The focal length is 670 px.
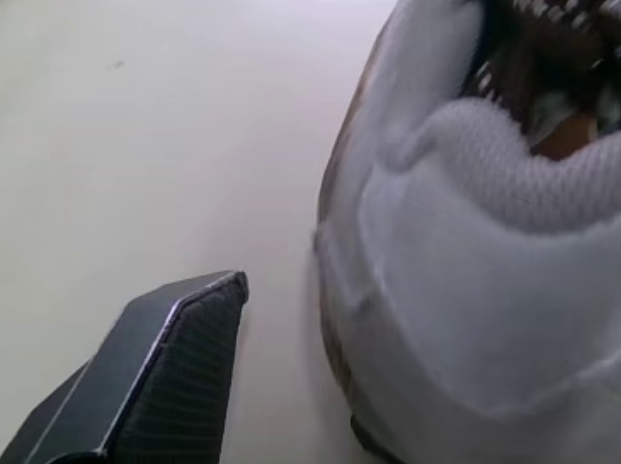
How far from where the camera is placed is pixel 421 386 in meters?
0.070

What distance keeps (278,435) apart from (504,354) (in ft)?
0.147

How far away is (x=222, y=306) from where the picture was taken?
0.088m

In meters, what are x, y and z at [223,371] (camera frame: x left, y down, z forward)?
(0.012, 0.019, 0.091)

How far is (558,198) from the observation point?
61 millimetres

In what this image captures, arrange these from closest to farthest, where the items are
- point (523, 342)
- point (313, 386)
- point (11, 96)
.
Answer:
point (523, 342)
point (313, 386)
point (11, 96)

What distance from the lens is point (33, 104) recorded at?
0.166m

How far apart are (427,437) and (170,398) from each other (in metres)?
0.028

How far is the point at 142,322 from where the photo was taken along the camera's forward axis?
0.077m

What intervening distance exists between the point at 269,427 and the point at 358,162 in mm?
44

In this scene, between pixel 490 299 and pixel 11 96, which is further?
pixel 11 96

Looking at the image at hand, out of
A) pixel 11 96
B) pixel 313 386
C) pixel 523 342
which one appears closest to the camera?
pixel 523 342

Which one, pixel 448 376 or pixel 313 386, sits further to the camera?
pixel 313 386

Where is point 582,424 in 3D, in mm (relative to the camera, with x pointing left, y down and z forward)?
(-28, 20, 65)

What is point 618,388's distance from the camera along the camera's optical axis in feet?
0.207

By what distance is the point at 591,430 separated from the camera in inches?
2.60

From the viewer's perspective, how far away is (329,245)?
8.0 centimetres

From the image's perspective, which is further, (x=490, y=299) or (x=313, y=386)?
(x=313, y=386)

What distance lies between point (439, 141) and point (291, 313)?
0.050 metres

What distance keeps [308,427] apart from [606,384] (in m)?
0.048

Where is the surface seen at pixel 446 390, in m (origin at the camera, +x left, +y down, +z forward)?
(-0.014, 0.017, 0.068)

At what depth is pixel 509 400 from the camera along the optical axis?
0.066 m

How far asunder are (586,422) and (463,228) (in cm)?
2.4
